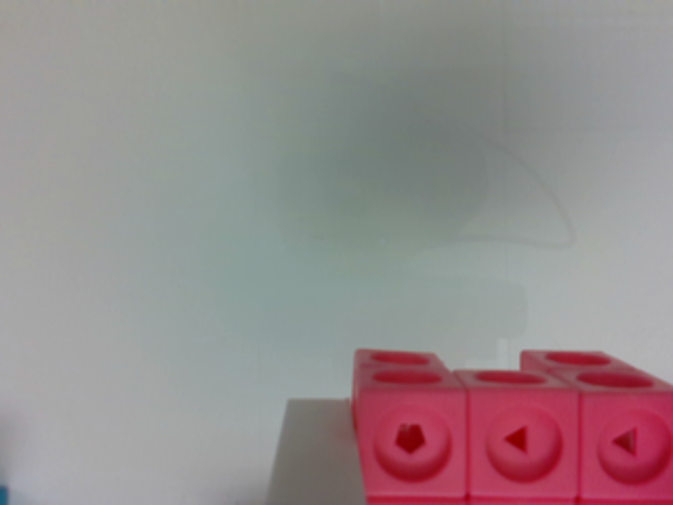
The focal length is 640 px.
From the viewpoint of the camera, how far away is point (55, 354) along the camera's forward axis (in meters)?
0.193

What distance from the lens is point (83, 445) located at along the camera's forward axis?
0.634 ft

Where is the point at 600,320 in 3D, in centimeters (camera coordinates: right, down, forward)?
(8.0, 2.1, 19.8)

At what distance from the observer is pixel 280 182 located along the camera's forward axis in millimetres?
194

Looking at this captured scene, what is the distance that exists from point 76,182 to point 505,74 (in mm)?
132

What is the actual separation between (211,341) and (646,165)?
142 millimetres

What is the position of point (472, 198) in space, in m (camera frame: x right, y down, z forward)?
(0.041, -0.016, 0.196)

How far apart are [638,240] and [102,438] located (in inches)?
6.77

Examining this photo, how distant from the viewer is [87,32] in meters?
0.192

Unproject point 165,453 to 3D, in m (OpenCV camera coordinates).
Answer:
(-0.052, 0.060, 0.194)

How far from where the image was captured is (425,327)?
196 mm

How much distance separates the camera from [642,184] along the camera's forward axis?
0.198 meters

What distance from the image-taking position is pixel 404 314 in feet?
0.641

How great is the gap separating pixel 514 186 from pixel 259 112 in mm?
80

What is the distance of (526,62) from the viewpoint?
0.196m

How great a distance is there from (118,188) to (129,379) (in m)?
0.057

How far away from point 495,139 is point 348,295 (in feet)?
0.213

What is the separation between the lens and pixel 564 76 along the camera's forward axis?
7.74 inches
